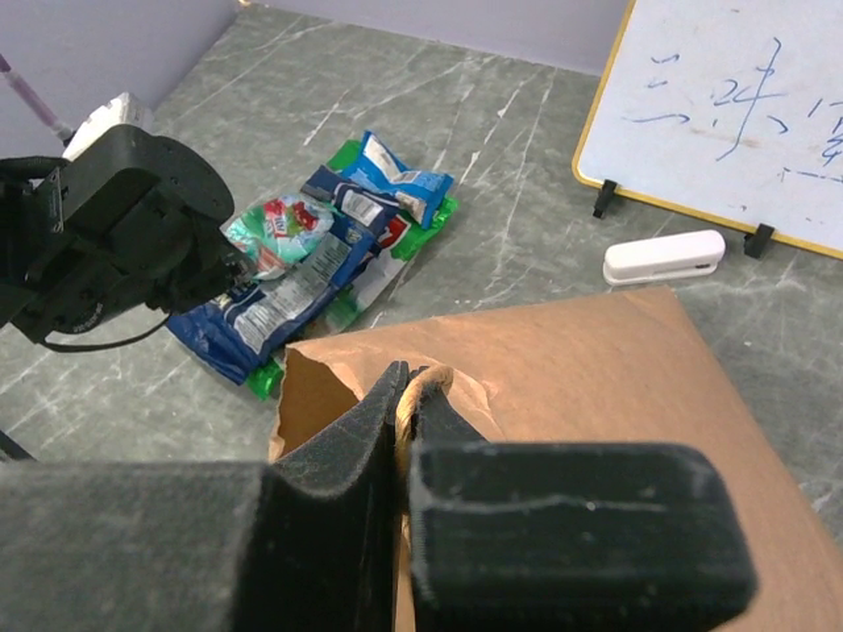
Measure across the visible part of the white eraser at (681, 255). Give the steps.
Physical span: about 10.7 cm
Endpoints: (603, 267), (725, 249)
Span in the image = sqrt((725 - 603)^2 + (267 - 249)^2) = 123 px
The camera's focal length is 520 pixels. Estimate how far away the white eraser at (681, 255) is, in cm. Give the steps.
Distance from the camera = focal length * physical span / span in the image = 520 * 10.7 / 123 = 45.2 cm
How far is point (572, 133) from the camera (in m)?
0.601
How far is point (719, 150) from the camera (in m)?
0.485
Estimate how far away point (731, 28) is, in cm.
47.1
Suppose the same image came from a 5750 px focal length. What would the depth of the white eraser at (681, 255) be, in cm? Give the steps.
Distance from the camera = focal length * physical span / span in the image = 5750 * 10.7 / 123 = 500.2 cm
